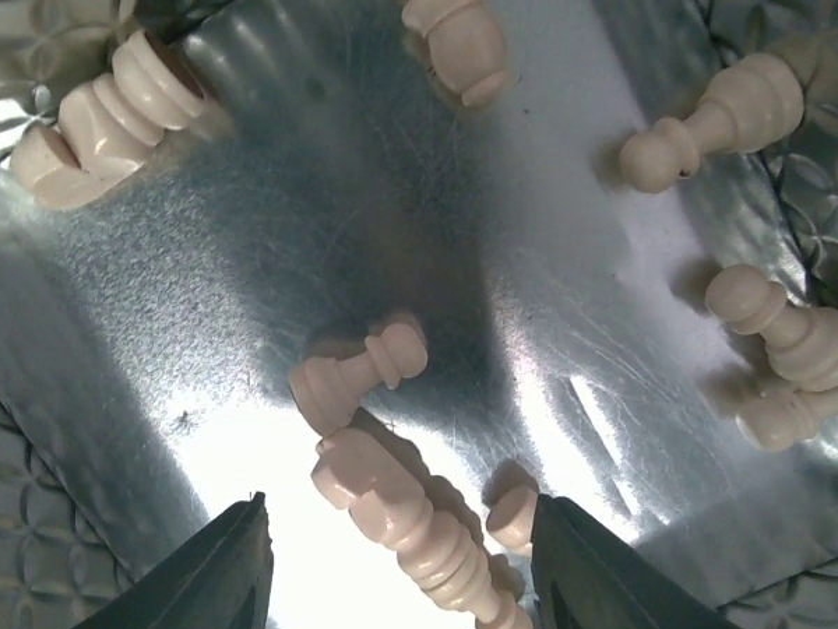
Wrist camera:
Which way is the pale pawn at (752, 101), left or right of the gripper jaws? right
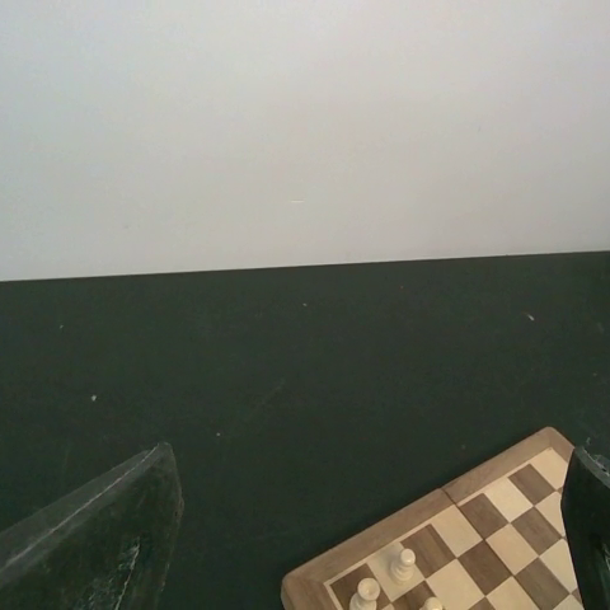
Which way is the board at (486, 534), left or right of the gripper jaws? right
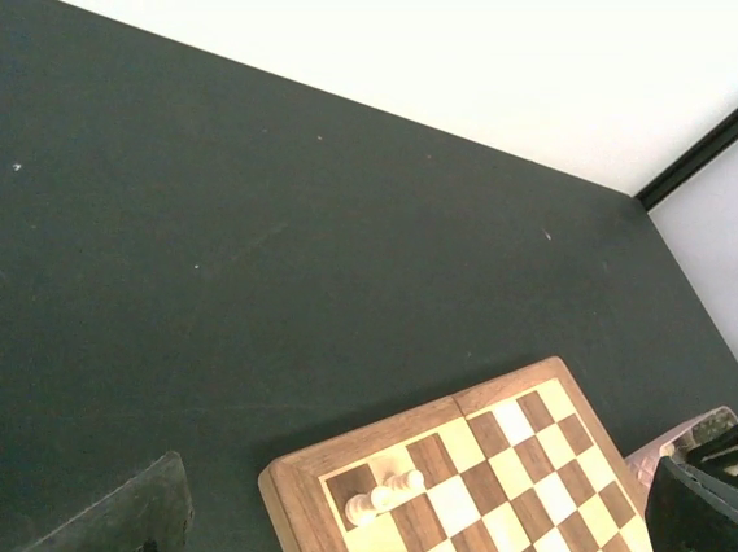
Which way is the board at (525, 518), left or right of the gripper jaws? right
